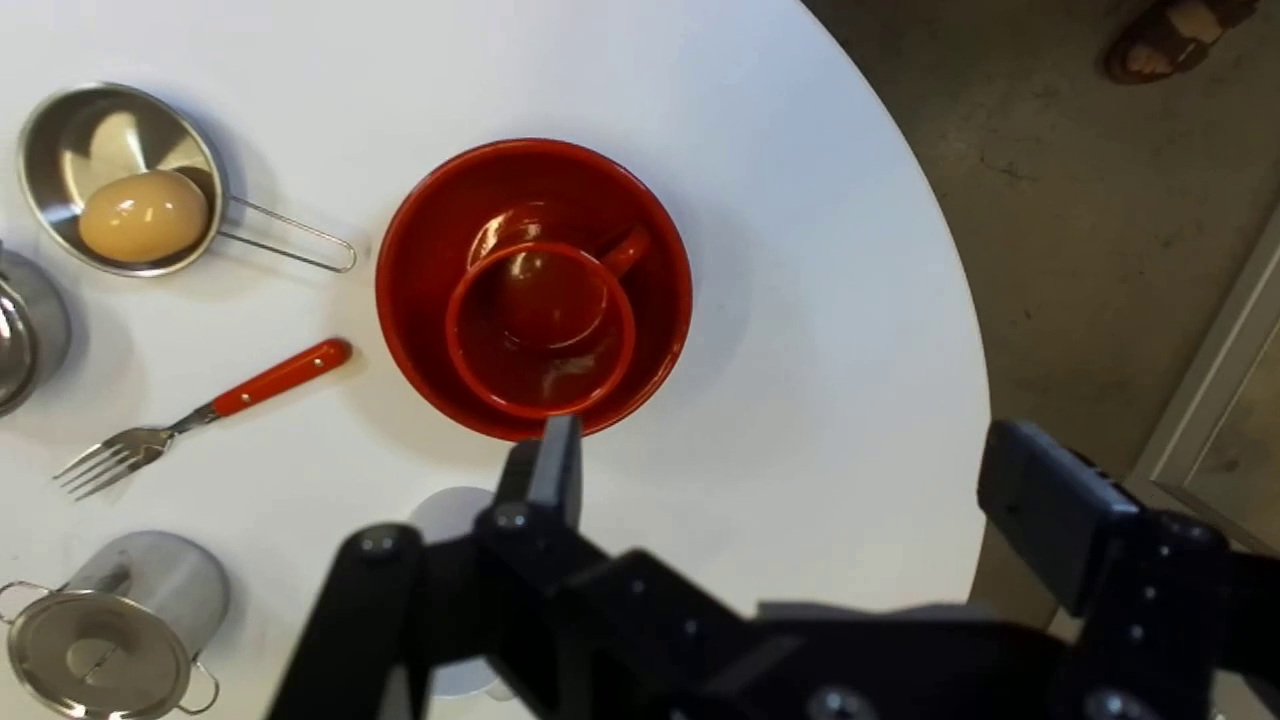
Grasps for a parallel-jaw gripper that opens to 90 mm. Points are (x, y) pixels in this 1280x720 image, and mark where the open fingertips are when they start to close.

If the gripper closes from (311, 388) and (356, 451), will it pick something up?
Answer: No

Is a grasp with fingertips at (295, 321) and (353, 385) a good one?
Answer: Yes

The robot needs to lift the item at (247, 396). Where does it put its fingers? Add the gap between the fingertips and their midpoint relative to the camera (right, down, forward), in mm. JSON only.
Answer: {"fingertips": [[256, 352], [295, 404]], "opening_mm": 38, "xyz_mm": [-218, 9, 439]}

